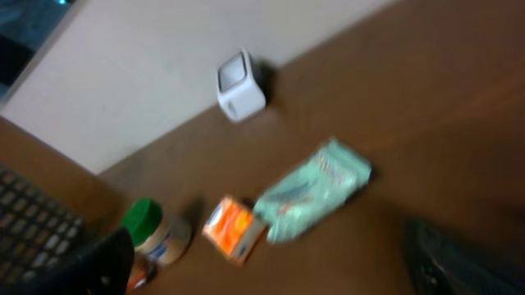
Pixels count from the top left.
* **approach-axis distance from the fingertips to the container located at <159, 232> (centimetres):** 20
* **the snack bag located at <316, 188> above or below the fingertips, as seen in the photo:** above
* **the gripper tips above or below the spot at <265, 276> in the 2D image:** above
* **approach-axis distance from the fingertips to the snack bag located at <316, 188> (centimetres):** 16
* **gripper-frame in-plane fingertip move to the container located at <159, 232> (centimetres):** left by 14, down by 18
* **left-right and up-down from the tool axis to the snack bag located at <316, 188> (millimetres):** right by 56, down by 81
